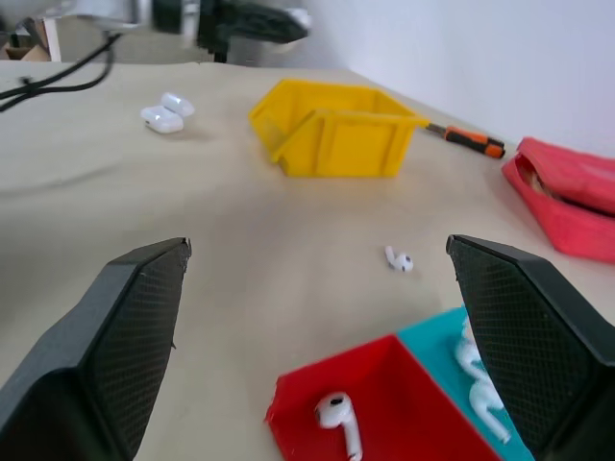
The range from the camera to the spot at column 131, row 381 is 0.066 m.
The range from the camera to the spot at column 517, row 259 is 0.074 m.
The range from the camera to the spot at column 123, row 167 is 0.383 m.
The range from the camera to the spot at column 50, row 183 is 0.338 m.
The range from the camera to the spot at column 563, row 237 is 0.406 m.
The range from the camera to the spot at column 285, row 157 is 0.410 m.
